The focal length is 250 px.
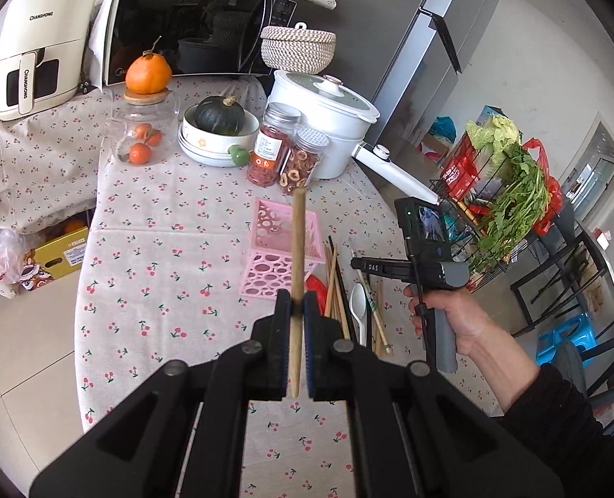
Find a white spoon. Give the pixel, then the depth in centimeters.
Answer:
[358, 300], 34.9 centimeters

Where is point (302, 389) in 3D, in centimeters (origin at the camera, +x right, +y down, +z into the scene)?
(-0.4, 15.9, 24.9)

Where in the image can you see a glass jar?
[141,139]

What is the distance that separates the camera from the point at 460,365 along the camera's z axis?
0.339 m

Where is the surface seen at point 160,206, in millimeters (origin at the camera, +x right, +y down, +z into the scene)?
(-218, -61, 323)

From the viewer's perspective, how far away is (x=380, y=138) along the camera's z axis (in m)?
0.666

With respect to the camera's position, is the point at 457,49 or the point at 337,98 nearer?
the point at 337,98

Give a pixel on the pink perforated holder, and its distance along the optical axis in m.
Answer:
(267,264), 0.250 m

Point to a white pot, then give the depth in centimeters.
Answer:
(323, 115), 38.3 centimeters

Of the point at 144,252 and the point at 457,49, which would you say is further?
the point at 457,49

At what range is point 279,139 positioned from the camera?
1.218 ft

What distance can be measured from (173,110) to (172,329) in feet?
1.262

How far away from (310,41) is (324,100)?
16.1 centimetres

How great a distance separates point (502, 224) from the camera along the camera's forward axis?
1.212 feet

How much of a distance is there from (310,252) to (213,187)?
228mm

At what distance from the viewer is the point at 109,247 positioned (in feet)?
0.819

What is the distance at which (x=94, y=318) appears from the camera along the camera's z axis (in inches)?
7.65

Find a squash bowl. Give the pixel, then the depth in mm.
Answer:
[217,139], 366 mm

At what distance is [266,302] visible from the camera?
1.004 ft

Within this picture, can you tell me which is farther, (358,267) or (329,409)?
(358,267)

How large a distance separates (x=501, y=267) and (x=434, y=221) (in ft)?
1.142

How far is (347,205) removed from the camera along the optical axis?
50.5cm
